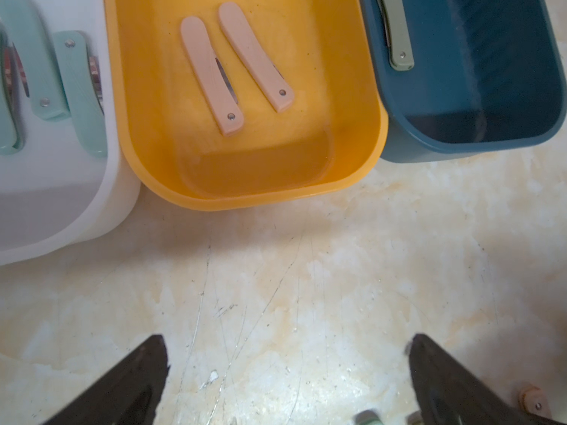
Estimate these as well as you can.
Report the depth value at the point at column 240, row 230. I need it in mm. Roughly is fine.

~207 mm

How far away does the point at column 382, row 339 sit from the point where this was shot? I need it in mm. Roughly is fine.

~217 mm

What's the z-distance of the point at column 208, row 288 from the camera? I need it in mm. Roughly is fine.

~198 mm

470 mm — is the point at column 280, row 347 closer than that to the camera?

yes

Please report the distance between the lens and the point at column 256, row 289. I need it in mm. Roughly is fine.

~204 mm

